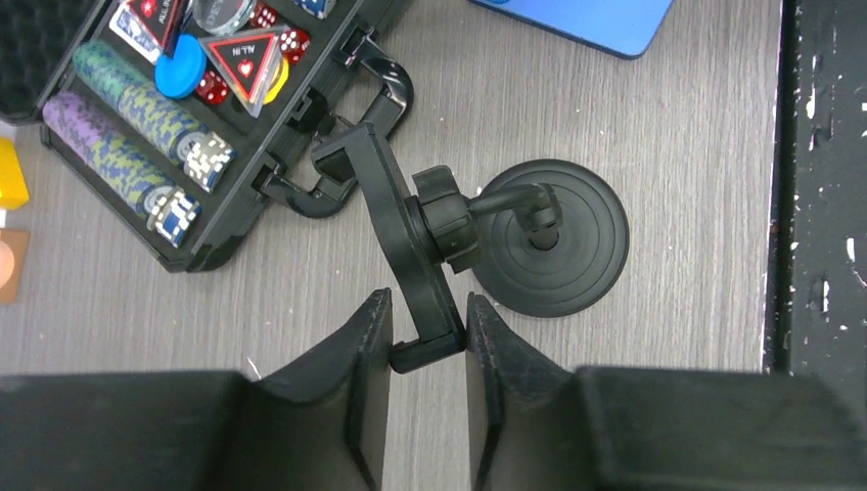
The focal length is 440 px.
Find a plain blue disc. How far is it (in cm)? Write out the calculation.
Location: (179, 74)
Endpoints: (159, 90), (201, 48)
Apparent span = √((201 - 159)² + (90 - 48)²) = 59 px
Actual span ≈ 4.8 cm
Depth = focal length × actual span / apparent span = 440 × 4.8 / 59 = 35.8 cm
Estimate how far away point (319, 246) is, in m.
0.369
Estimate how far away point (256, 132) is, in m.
0.331
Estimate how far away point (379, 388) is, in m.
0.106
